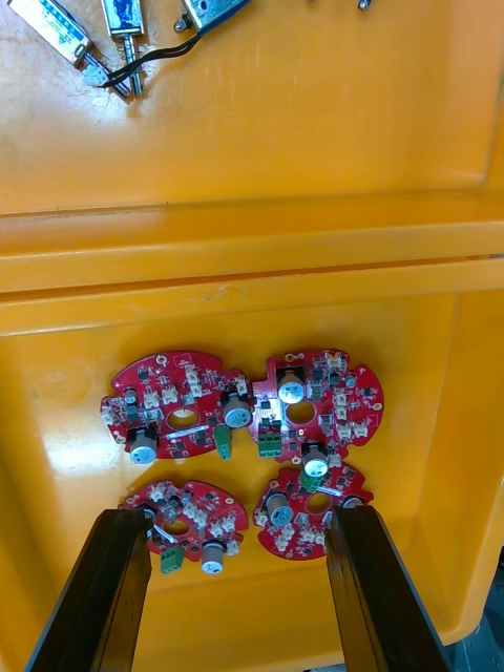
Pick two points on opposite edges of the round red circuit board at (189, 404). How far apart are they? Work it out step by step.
Physical size: about 9.0 cm
Endpoints: (101, 404), (251, 404)
Size in the image = 251 - 101 = 150 px
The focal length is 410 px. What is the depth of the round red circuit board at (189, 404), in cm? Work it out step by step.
Depth = focal length * physical size / size in the image = 410 * 9.0 / 150 = 24.6 cm
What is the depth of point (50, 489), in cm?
28.3
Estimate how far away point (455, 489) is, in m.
0.288
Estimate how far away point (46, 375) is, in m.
0.245
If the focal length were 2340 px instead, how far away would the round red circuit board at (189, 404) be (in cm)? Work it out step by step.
Depth = focal length * physical size / size in the image = 2340 * 9.0 / 150 = 140.4 cm
